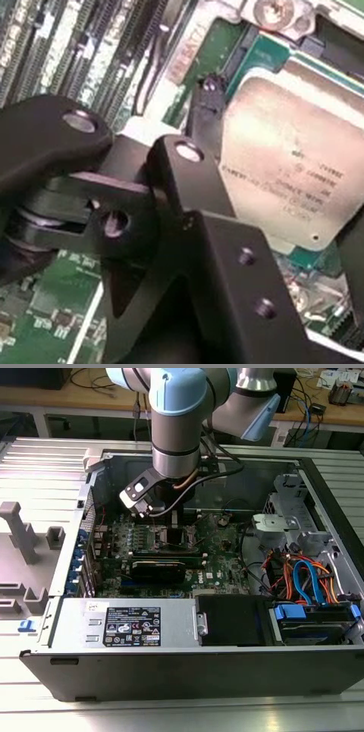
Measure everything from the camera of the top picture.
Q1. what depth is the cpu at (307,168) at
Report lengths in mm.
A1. 144 mm

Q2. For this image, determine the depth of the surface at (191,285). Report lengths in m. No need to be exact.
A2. 0.09 m

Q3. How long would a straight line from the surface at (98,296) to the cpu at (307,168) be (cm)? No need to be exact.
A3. 8 cm

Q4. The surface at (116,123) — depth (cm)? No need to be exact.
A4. 15 cm

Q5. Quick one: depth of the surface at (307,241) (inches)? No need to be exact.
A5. 6 in

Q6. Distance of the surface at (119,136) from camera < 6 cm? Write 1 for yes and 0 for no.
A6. 0

